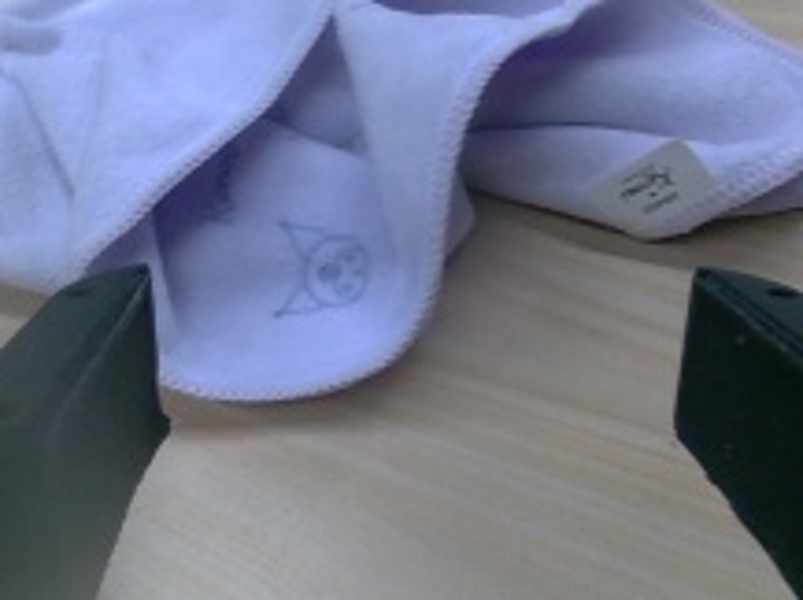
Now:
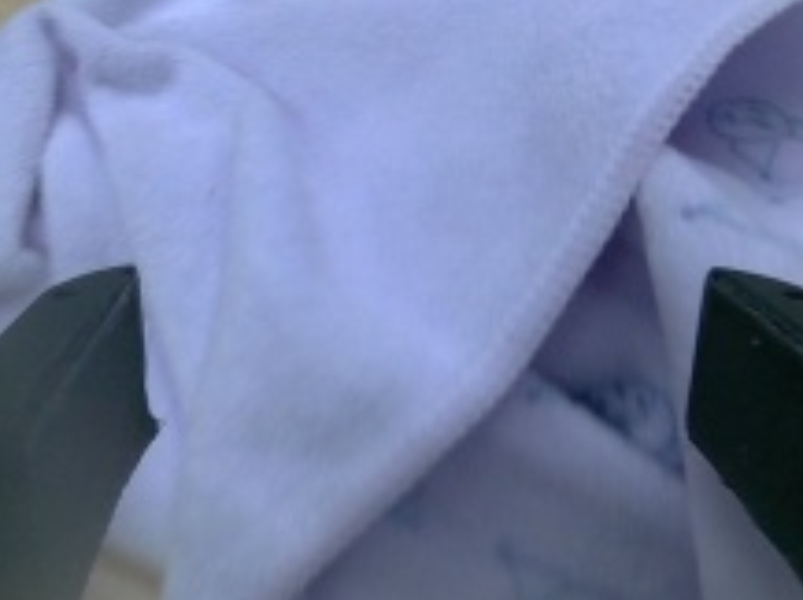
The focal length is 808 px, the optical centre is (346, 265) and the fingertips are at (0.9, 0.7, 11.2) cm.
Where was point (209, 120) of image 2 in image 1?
[86, 53]
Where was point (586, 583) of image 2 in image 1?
[336, 234]
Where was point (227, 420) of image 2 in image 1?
[105, 143]
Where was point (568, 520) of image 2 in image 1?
[320, 197]
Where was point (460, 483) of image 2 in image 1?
[253, 192]
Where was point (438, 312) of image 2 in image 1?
[237, 88]
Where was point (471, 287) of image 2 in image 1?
[254, 74]
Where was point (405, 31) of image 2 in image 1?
out of view
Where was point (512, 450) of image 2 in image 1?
[281, 165]
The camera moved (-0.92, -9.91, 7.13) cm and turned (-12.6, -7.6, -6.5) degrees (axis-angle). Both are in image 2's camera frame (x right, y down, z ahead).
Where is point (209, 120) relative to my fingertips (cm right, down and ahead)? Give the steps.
Match in image 1: (86, 53)
Lens distortion: small
Corrected for the turn = (86, 53) rotated by (12.6, 7.6, 6.5) degrees = (220, -166)
Parallax in y = -166 - 120 = -286 px
Pixels from centre = -166 - 265 = -431 px
Depth = (focal length * move down - pixels from centre * move ahead) / parallax = (808 * (-9.91) - (-431) * 7.13) / (-286) = (-8007.28 - (-3073.03)) / (-286) = -4934.25 / (-286) = 17.3 cm
Right of the camera = (x - centre x) * depth / focal length = (209 - 346) * 17.3 / 808 = -2.9 cm
Down from the camera = (y - centre y) * depth / focal length = (120 - 265) * 17.3 / 808 = -3.1 cm
Offset = (right, down, depth) - fingertips = (-2.9, -3.1, 17.3) - (0.9, 0.7, 11.2) = (-3.8, -3.8, 6.1) cm
If I closed now, would that point be between the fingertips? no
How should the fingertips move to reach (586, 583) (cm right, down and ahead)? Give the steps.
Match in image 1: (336, 234)
Lens distortion: small
Corrected for the turn = (336, 234) rotated by (12.6, 7.6, 6.5) degrees = (459, 56)
Parallax in y = 56 - 583 = -527 px
Pixels from centre = 56 - 265 = -209 px
Depth = (focal length * move down - pixels from centre * move ahead) / parallax = (808 * (-9.91) - (-209) * 7.13) / (-527) = (-8007.28 - (-1490.17)) / (-527) = -6517.11 / (-527) = 12.4 cm
Right of the camera = (x - centre x) * depth / focal length = (586 - 346) * 12.4 / 808 = 3.7 cm
Down from the camera = (y - centre y) * depth / focal length = (583 - 265) * 12.4 / 808 = 4.9 cm
Offset = (right, down, depth) - fingertips = (3.7, 4.9, 12.4) - (0.9, 0.7, 11.2) = (2.8, 4.2, 1.2) cm
If I closed now, would that point be between the fingertips? no
